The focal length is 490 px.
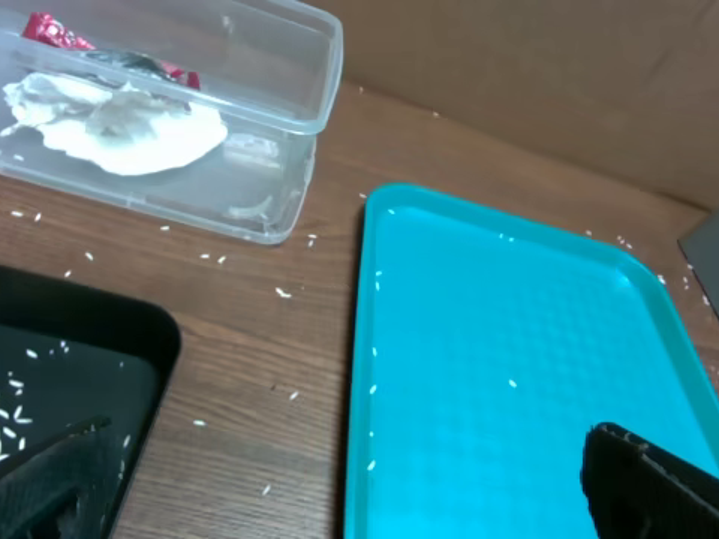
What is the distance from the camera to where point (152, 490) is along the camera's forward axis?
232 mm

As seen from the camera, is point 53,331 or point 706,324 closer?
point 53,331

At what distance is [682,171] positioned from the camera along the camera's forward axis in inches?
24.53

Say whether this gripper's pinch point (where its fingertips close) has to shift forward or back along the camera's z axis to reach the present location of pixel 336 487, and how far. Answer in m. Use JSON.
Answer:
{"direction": "forward", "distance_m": 0.167}

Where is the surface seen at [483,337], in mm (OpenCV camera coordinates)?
(92, 51, 366)

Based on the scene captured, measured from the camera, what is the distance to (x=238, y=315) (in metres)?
0.313

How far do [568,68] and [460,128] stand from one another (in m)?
0.131

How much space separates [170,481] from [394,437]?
0.126 metres

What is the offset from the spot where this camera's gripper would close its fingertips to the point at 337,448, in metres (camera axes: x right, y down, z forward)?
(-0.010, 0.068, 0.182)

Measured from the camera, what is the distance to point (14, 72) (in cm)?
37.5

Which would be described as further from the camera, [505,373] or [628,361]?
[628,361]

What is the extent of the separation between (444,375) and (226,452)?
0.151 m

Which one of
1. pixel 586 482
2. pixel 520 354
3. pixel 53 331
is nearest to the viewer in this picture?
pixel 586 482

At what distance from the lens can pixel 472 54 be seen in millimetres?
538

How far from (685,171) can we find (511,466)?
1.698 feet

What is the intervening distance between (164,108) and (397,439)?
0.280m

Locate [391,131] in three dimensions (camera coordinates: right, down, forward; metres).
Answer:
(0.035, -0.150, 0.529)

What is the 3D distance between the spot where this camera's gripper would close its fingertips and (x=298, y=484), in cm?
18.3

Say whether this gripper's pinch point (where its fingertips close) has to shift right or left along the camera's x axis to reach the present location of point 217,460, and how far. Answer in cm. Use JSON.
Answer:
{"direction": "left", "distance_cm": 7.2}

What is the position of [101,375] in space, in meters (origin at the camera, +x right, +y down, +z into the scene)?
(-0.138, 0.056, 0.256)

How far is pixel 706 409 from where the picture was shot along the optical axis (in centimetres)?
38.4

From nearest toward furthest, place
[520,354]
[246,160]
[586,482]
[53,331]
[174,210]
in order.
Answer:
[586,482]
[53,331]
[174,210]
[520,354]
[246,160]

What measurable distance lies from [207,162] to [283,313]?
144mm

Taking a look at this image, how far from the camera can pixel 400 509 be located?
263mm

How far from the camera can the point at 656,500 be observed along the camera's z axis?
0.243ft

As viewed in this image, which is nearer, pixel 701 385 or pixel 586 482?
pixel 586 482

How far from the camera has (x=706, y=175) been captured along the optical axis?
0.626 m
